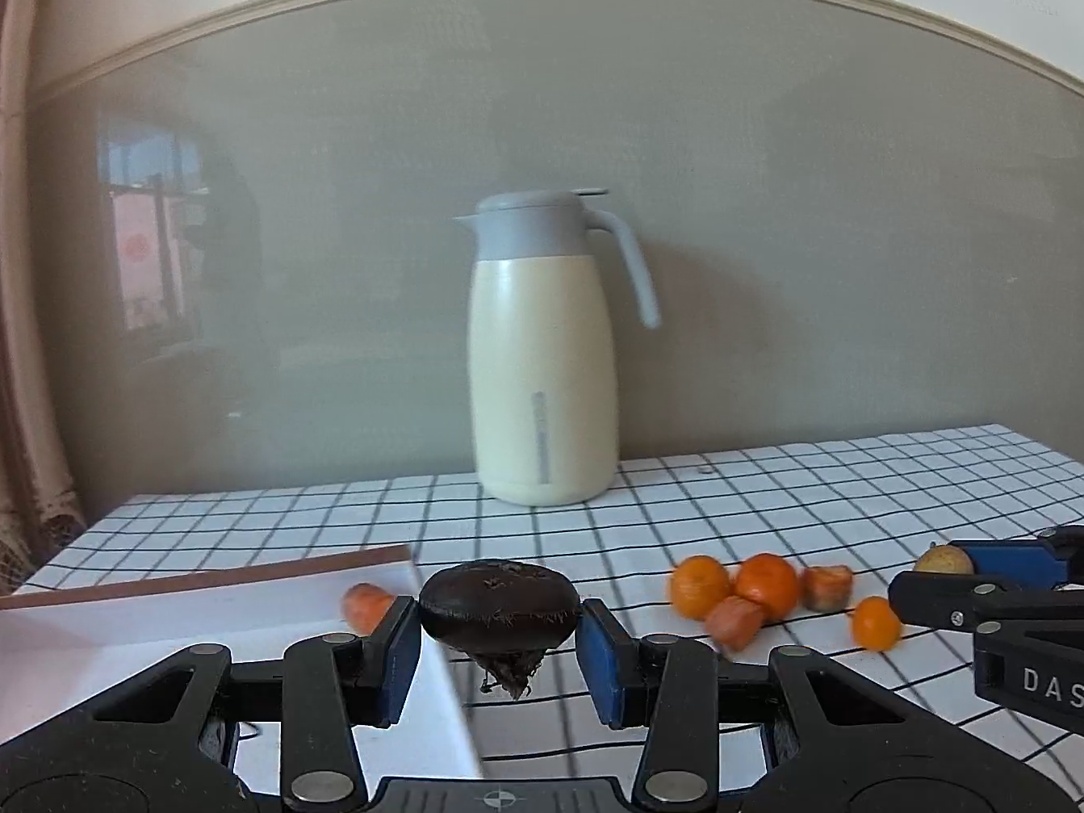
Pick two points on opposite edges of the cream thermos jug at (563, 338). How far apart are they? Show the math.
Physical size ≈ 27.0 cm
Edge pixels: (553, 190), (574, 501)
Size in pixels = √((574 − 553)² + (501 − 190)²) = 312 px
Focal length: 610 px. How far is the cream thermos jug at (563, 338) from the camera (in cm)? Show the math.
Depth = focal length × physical size ÷ size in pixels = 610 × 27.0 ÷ 312 = 52.8 cm
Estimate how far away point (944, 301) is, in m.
0.600
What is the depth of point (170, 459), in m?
0.655
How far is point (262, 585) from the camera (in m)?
0.360
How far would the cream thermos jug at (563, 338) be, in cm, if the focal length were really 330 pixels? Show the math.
Depth = focal length × physical size ÷ size in pixels = 330 × 27.0 ÷ 312 = 28.6 cm
